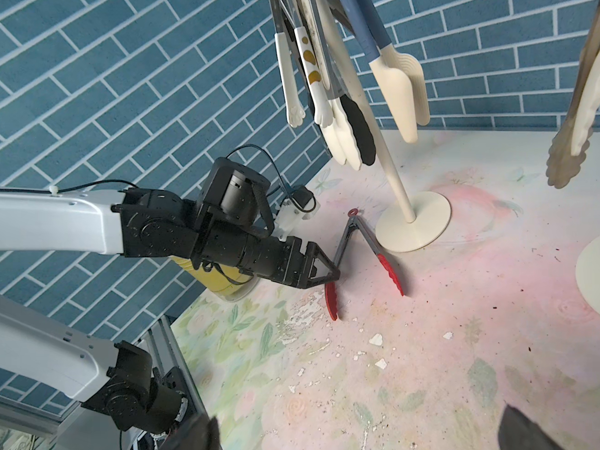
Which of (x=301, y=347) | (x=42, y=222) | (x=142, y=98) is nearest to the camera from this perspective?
(x=42, y=222)

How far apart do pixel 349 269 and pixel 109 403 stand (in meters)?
0.396

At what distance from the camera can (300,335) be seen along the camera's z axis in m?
0.515

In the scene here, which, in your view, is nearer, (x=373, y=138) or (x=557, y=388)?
(x=557, y=388)

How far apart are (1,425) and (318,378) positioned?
69.9 cm

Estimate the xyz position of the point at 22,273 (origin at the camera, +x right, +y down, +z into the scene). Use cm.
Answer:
(-52.7, 9.2, 68.5)

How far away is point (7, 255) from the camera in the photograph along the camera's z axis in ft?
2.195

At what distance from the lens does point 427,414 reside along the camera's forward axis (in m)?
0.324

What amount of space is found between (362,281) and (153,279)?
1.754 ft

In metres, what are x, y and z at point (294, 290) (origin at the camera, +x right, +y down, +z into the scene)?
(-0.006, 0.121, 0.602)

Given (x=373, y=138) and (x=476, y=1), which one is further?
(x=476, y=1)

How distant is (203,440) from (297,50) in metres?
0.379

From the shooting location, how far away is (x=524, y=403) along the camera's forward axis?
0.276 m

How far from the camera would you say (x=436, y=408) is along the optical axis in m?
0.322

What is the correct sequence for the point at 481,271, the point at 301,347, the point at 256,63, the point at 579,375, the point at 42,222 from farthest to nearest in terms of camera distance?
the point at 256,63 > the point at 301,347 > the point at 481,271 > the point at 42,222 > the point at 579,375

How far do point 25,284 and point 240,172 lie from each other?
1.853 feet

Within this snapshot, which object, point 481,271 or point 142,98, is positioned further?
point 142,98

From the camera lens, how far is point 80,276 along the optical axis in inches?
28.71

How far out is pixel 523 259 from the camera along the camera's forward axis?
0.376 meters

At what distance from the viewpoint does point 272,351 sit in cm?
52.8

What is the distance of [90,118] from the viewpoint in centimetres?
68.9

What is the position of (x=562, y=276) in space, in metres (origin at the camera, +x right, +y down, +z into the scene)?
(0.324, 0.059, 0.333)

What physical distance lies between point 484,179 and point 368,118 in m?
0.249
